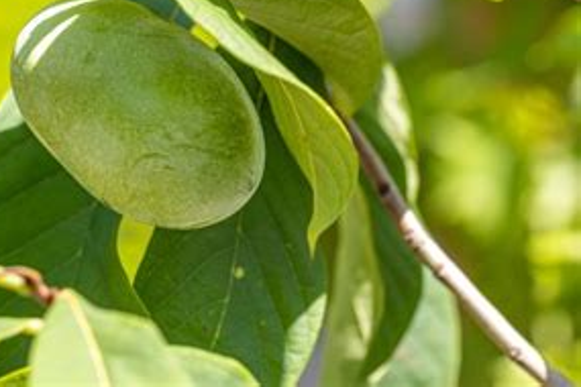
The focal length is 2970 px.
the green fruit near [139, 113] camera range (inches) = 35.7
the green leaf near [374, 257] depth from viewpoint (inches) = 44.7
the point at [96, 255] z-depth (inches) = 40.2
